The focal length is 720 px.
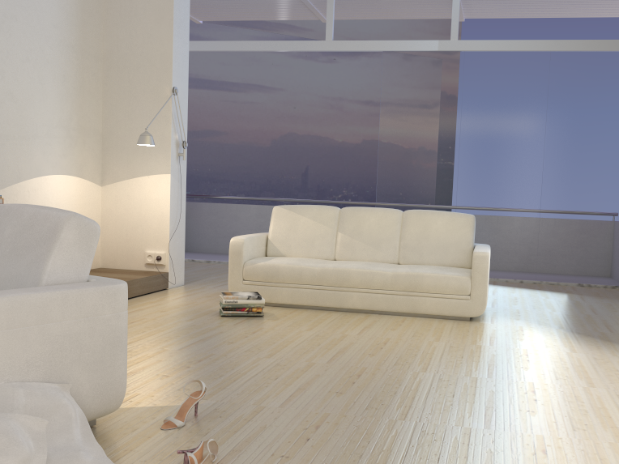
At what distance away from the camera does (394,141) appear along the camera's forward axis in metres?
8.88

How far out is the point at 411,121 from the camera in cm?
882

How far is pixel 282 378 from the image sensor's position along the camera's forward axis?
12.1ft

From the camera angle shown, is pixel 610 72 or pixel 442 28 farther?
pixel 442 28

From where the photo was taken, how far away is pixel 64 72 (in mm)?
6378

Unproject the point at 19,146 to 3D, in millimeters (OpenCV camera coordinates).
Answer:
(-2283, -674, 5843)

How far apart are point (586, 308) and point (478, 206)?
2366mm

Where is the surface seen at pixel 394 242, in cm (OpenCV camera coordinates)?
(75, 9, 633)

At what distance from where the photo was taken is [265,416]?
3030mm

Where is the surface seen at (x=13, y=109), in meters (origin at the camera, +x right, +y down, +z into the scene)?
(-2.29, -0.94, 5.75)

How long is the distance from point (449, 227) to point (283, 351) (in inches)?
97.5

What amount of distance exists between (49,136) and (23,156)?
38cm

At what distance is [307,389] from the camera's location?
11.4ft

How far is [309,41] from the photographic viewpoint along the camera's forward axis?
29.8 ft

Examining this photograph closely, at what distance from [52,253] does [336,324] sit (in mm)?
2909

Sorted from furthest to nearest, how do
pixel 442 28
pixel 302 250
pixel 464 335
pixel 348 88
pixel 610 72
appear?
pixel 442 28 > pixel 348 88 > pixel 610 72 > pixel 302 250 > pixel 464 335

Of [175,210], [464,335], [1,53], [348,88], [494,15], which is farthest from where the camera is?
[348,88]

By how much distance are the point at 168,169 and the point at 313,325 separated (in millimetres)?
2467

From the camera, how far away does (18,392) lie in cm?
237

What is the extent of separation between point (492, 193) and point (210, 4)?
15.4ft

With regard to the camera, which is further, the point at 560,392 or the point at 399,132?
the point at 399,132

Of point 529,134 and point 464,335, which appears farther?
point 529,134

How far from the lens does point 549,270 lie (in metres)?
8.46
